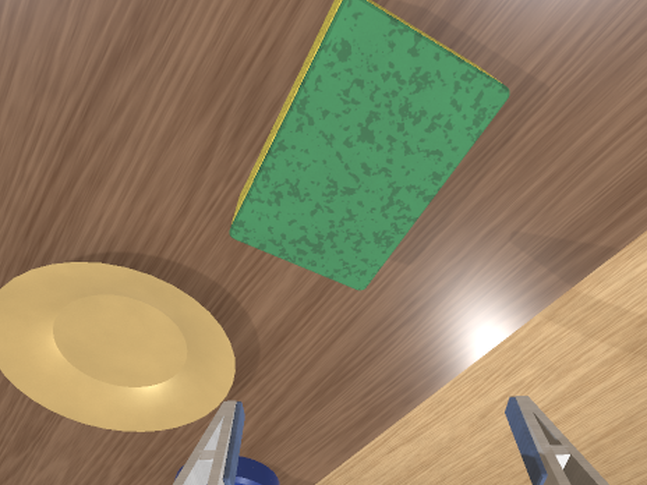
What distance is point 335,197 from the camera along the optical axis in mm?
196

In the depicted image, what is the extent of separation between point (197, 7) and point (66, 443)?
34.3cm

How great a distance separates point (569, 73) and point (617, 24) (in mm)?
25

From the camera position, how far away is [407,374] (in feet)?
1.037

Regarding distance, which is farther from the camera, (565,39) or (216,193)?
(216,193)

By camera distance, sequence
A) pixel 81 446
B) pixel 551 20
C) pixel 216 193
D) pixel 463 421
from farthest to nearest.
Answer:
pixel 463 421
pixel 81 446
pixel 216 193
pixel 551 20

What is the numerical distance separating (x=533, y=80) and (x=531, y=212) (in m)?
0.072

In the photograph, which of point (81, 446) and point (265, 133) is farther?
point (81, 446)

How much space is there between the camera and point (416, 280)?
270mm

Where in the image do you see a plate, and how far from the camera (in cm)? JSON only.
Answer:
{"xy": [109, 346], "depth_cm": 29.0}

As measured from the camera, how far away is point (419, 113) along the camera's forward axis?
177 mm

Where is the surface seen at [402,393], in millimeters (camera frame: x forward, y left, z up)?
(328, -57, -110)

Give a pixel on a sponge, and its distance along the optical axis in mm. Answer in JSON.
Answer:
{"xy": [363, 142], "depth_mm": 183}

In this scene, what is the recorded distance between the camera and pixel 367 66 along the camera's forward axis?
166 millimetres

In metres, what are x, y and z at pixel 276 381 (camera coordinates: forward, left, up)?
(0.318, 0.033, -0.098)

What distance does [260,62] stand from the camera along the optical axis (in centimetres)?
20.0

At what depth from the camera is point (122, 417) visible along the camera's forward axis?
12.45 inches

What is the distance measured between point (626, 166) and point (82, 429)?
0.403 metres

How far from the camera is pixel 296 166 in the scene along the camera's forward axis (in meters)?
0.188
